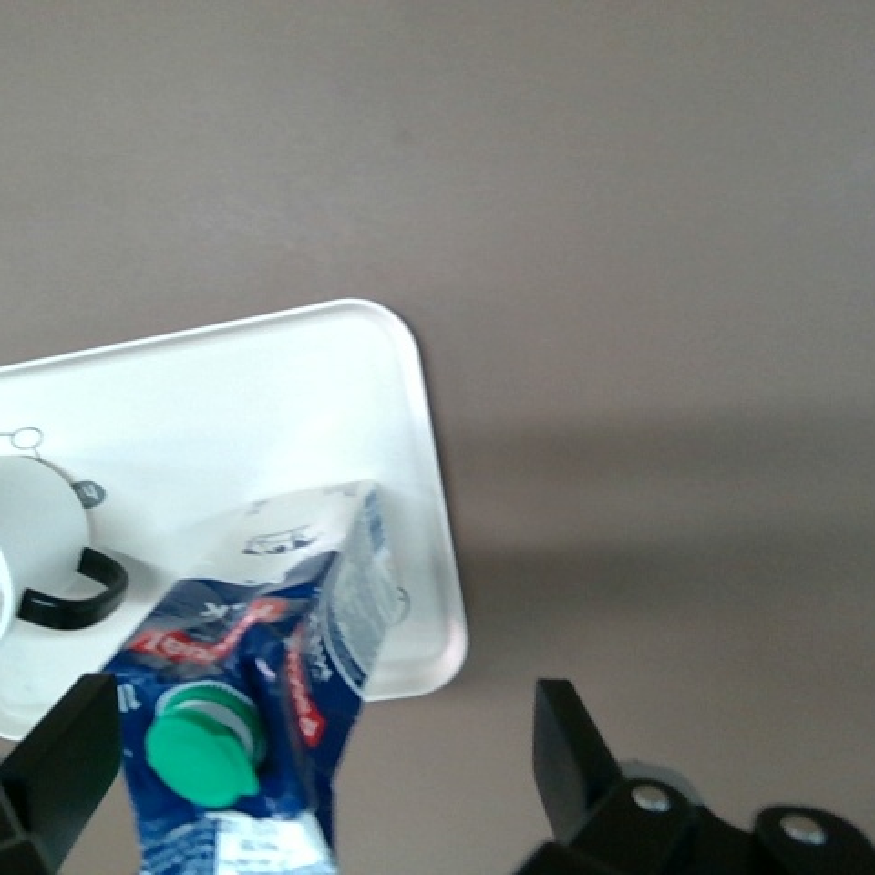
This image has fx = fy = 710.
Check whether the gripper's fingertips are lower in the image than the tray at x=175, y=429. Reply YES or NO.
YES.
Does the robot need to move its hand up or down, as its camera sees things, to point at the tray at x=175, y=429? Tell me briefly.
Up, toward the tray.
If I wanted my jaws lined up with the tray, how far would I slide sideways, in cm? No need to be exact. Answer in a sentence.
My estimate is 10 centimetres to the left.
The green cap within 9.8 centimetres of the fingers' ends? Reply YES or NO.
YES
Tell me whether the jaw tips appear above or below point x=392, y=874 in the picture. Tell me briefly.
In the picture, the jaw tips are above point x=392, y=874.
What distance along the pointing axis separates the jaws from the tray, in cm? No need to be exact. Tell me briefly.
23 centimetres more.
